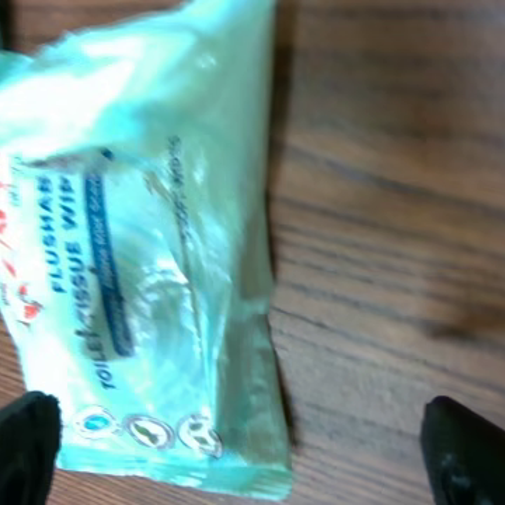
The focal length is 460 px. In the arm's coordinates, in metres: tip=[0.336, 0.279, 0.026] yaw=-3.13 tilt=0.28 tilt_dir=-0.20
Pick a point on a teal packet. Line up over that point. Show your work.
Teal packet: pixel (111, 126)
Where the gripper would land: (273, 343)
Offset right in the image ≈ -0.029 m
Offset up in the image ≈ 0.056 m
Image right, in the arm's axes = (cos(yaw), sin(yaw)) = (cos(-3.13), sin(-3.13)) = (-1.000, -0.012)
Image up, in the arm's axes = (-sin(yaw), cos(yaw)) = (0.012, -1.000)
Move = offset right * image right + offset up * image up = -0.029 * (-1.000, -0.012) + 0.056 * (0.012, -1.000) = (0.030, -0.056) m
Goal = tip + move = (0.336, 0.279) + (0.030, -0.056) = (0.366, 0.223) m
Length of the move = sqrt(0.030^2 + (-0.056)^2) = 0.064 m
Lined up before moving (within 0.02 m)? 0.064 >= 0.02, so no
